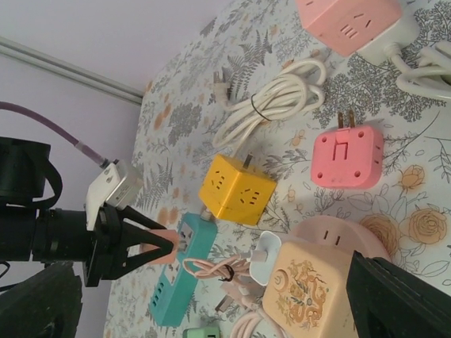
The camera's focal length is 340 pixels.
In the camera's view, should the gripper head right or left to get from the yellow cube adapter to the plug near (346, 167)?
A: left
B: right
B
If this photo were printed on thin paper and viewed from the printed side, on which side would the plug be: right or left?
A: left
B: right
B
